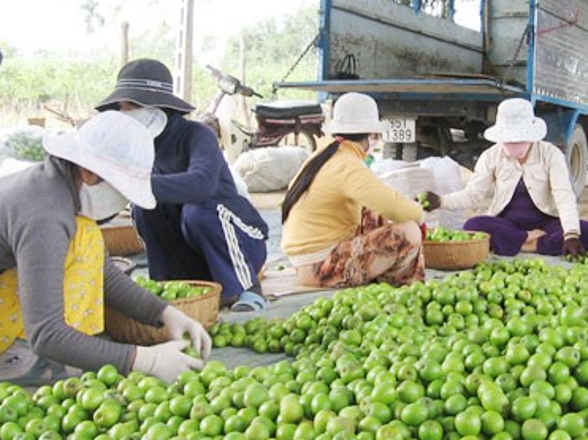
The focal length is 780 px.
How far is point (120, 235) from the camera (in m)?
5.625
